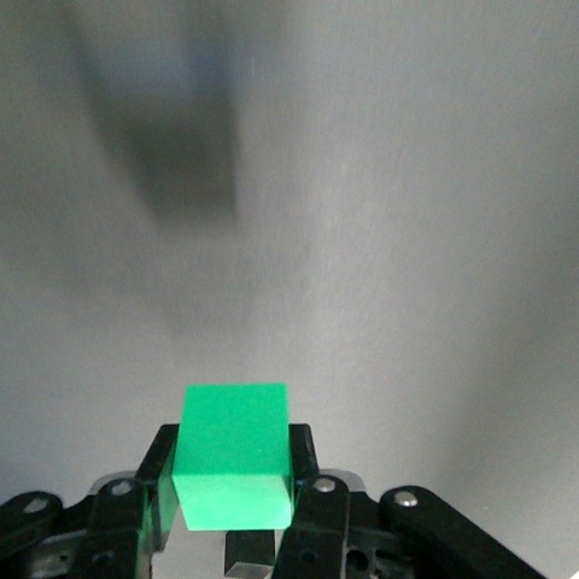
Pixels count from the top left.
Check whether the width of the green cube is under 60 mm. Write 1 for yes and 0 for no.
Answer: 1
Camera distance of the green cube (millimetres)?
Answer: 139 mm
